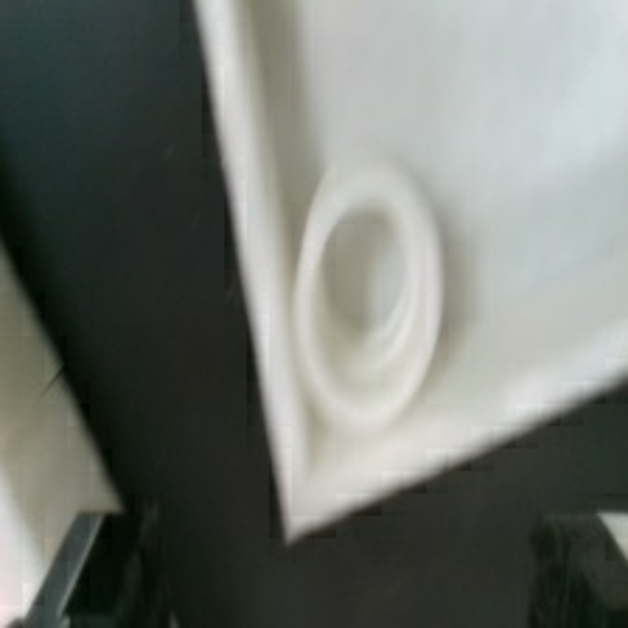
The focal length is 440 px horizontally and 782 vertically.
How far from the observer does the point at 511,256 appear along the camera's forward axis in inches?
4.90

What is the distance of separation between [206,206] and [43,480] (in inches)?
2.27

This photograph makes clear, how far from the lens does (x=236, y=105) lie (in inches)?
3.65

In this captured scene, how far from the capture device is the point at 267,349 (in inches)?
3.97

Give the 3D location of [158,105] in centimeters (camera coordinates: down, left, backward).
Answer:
(-3.1, 4.4, -12.1)

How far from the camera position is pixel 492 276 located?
12.5 cm

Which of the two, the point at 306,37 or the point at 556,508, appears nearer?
the point at 306,37

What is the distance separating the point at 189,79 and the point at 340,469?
2.79 inches

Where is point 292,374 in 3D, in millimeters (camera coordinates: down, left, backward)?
(8, 6, -102)

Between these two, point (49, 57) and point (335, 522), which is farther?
point (335, 522)

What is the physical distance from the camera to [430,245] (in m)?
0.099

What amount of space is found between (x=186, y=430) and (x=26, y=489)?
1.63 inches

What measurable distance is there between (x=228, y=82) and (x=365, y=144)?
0.138 feet

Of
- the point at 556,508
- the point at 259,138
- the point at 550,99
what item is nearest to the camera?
the point at 259,138

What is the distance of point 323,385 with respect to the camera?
10.4cm

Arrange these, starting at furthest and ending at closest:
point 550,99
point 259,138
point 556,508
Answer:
point 556,508, point 550,99, point 259,138

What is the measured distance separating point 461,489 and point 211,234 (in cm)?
8.7

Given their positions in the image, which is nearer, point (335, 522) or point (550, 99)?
point (550, 99)

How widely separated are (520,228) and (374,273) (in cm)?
4.1

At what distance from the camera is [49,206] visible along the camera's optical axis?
0.412 feet

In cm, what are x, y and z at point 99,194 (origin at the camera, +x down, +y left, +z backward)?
(-1.8, 6.2, -12.5)

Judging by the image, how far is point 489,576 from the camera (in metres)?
0.143

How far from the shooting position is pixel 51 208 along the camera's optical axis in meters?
0.126
